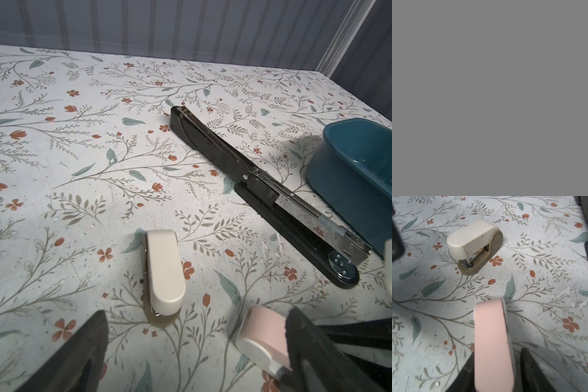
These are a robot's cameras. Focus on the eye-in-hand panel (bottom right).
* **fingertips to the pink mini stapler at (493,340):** 0.03 m
